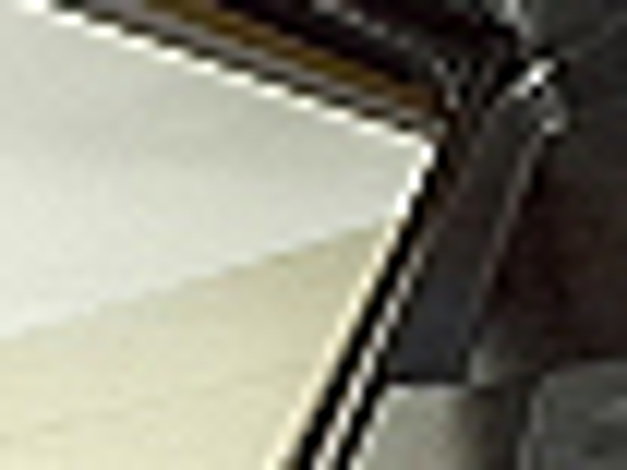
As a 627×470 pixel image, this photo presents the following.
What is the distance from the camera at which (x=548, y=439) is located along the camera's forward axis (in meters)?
0.379

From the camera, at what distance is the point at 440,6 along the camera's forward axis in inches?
30.52

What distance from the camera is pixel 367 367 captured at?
51.2 centimetres

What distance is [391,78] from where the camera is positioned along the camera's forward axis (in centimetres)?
77.1

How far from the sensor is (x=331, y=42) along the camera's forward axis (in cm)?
72.9
